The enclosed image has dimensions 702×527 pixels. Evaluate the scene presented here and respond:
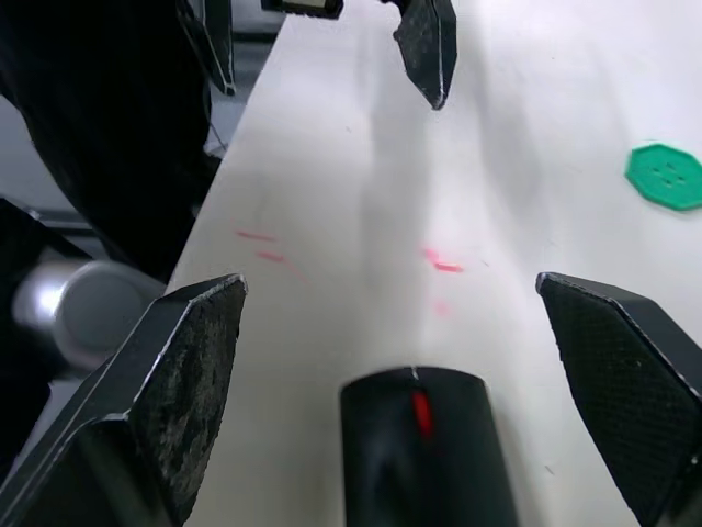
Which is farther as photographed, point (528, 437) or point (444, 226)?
point (444, 226)

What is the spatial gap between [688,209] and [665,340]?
0.695 ft

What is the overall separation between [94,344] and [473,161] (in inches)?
11.93

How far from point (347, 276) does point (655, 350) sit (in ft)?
0.497

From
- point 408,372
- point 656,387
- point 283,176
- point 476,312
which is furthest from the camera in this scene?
point 283,176

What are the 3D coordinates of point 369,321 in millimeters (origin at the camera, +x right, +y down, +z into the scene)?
(9, 28, 195)

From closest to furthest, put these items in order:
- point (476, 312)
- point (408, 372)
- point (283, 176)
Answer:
point (408, 372)
point (476, 312)
point (283, 176)

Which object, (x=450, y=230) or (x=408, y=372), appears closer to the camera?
(x=408, y=372)

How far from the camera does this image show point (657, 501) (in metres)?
0.063

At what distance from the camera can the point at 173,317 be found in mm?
68

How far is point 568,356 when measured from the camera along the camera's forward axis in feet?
0.291

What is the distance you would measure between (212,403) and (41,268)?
12.65 inches

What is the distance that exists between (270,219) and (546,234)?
0.143 meters

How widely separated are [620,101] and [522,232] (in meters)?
0.131

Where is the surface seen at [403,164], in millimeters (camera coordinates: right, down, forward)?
(30, -54, 245)

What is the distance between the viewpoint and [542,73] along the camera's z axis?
0.940 ft

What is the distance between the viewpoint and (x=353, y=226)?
222mm

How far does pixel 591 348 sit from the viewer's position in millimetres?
79

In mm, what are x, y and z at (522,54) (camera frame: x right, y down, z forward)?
(121, -142, 298)

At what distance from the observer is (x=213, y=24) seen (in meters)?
0.130

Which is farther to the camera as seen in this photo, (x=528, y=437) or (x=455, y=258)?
(x=455, y=258)

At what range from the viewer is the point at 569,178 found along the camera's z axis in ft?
0.782

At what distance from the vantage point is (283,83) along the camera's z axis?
0.935 ft
